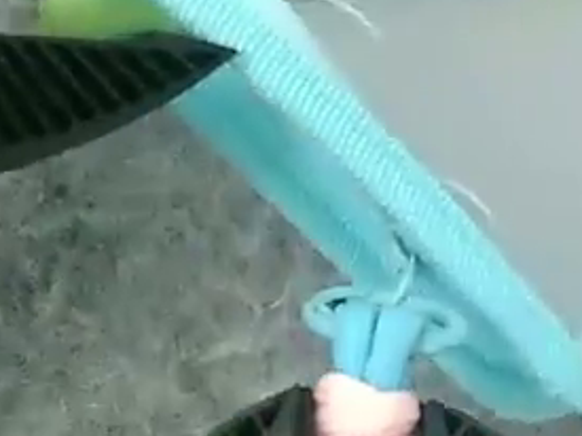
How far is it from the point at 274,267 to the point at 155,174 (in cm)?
3.8

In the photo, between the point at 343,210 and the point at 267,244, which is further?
the point at 267,244

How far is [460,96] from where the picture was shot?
254 millimetres

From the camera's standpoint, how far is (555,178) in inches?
9.85

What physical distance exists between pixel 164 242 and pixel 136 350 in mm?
28

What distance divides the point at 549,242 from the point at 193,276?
0.093m

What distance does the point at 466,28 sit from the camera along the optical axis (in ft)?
0.838

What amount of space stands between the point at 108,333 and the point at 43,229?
0.031 meters

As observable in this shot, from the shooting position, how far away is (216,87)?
208mm

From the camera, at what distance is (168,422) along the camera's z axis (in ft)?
0.807

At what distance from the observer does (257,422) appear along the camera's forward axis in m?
0.127

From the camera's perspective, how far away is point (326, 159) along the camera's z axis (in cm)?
20.2

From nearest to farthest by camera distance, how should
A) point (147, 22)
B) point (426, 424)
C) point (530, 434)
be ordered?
point (426, 424) → point (147, 22) → point (530, 434)

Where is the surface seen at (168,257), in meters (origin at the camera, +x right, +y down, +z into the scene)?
(-0.031, 0.010, 0.251)

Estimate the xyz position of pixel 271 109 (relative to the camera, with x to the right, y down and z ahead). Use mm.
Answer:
(-4, -22, 201)

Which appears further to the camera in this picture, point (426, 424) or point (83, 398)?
point (83, 398)

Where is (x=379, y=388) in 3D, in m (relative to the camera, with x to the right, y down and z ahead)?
(0.013, 0.025, 0.138)

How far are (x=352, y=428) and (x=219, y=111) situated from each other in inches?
3.98

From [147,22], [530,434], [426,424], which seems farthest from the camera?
[530,434]

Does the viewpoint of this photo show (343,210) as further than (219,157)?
No

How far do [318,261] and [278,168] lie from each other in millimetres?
39

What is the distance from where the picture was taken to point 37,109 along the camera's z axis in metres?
0.163

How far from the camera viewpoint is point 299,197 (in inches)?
8.69
